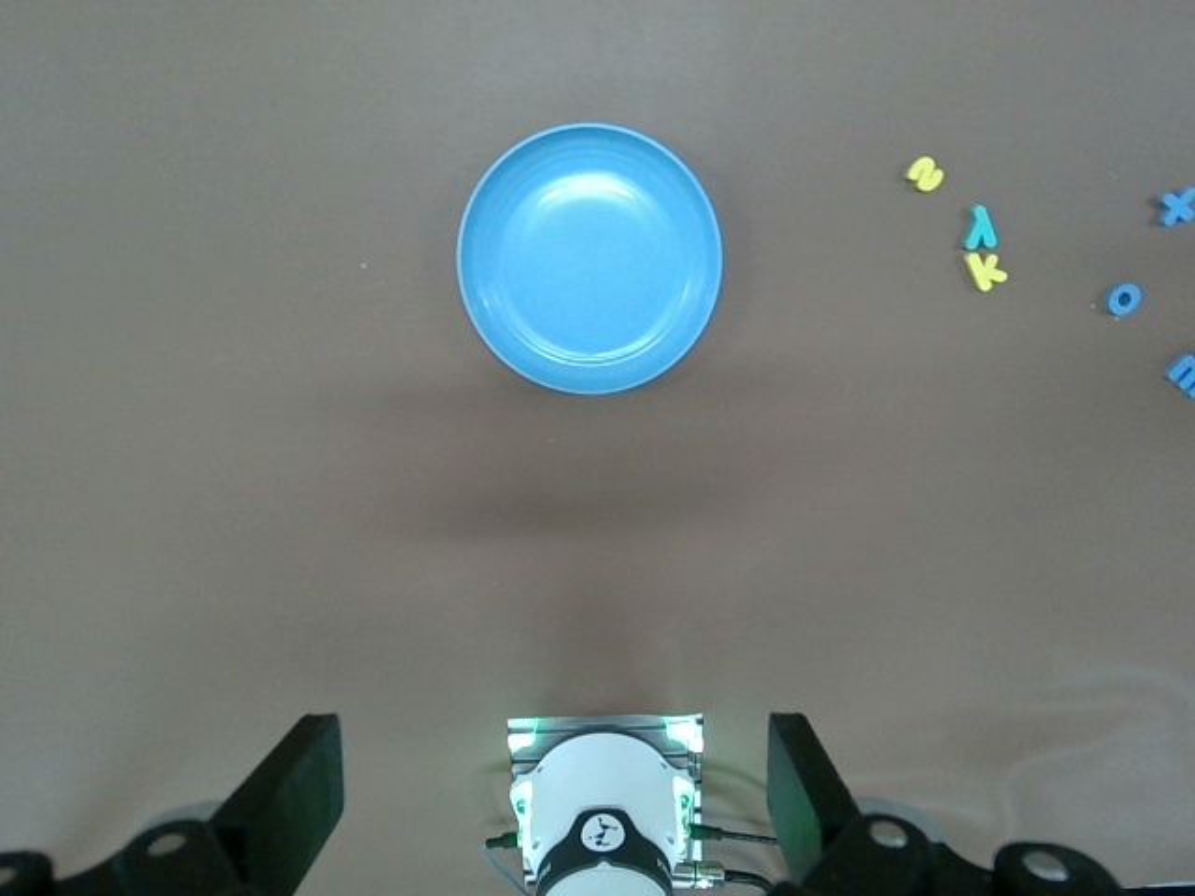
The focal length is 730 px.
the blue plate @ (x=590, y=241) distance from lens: 549 millimetres
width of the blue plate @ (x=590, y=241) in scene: 196 millimetres
